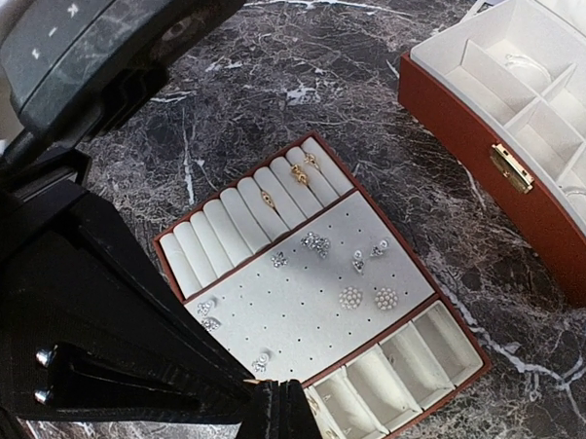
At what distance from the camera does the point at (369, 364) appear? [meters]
0.192 metres.
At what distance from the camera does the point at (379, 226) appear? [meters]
0.218 metres.
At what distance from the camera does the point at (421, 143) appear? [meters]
0.259 metres.
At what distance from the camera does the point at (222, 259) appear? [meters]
0.233 metres.
